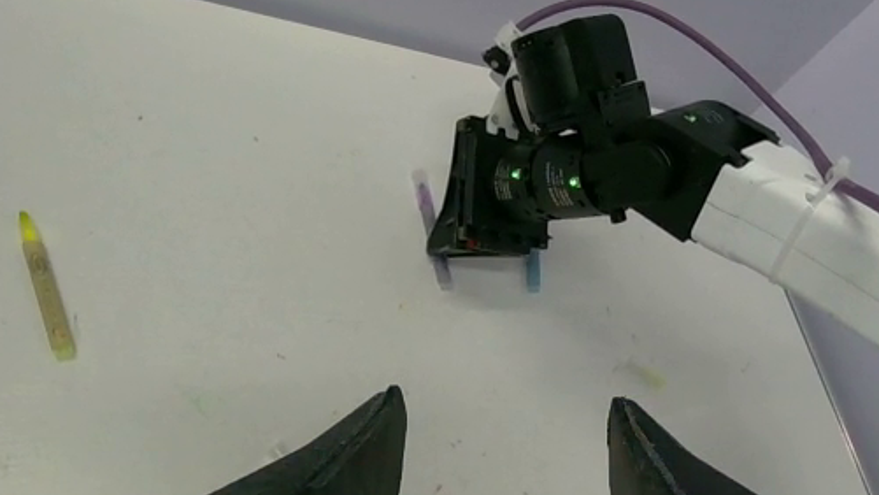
Is the tool tip left of the small yellowish stub at (58, 334)? Answer: no
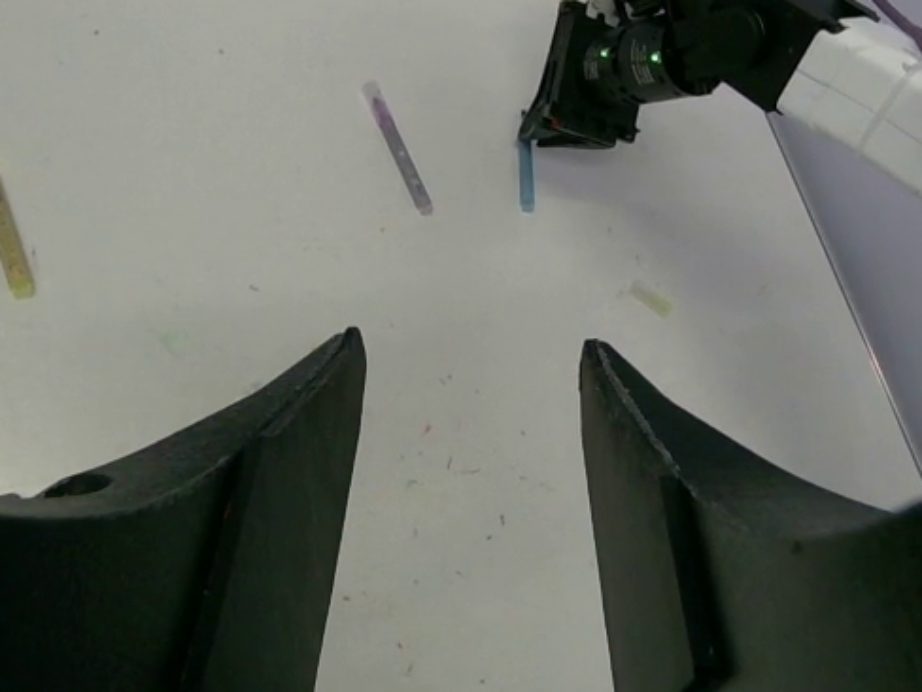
Is the tool tip left of the small yellowish stub at (16, 265)? Answer: no
